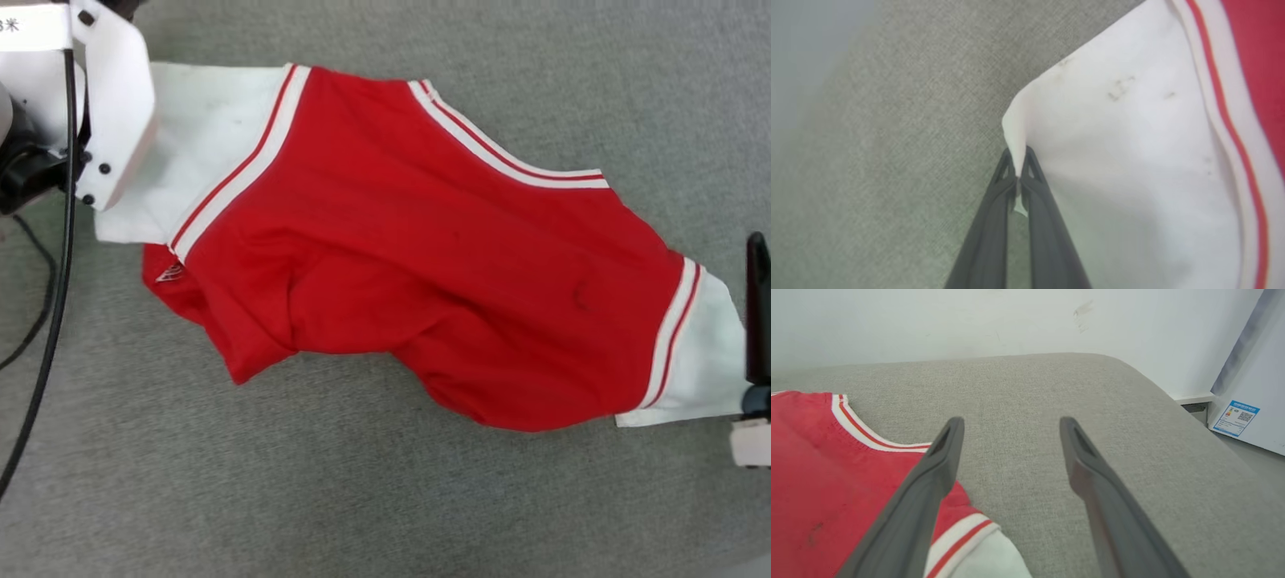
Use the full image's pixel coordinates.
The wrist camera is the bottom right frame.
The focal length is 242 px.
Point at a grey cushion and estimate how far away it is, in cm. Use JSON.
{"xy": [1064, 398], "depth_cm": 29.5}
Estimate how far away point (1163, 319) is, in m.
0.621
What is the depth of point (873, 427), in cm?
24.0
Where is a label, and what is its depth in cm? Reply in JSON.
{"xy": [1235, 418], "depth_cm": 68.4}
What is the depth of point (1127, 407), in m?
0.289
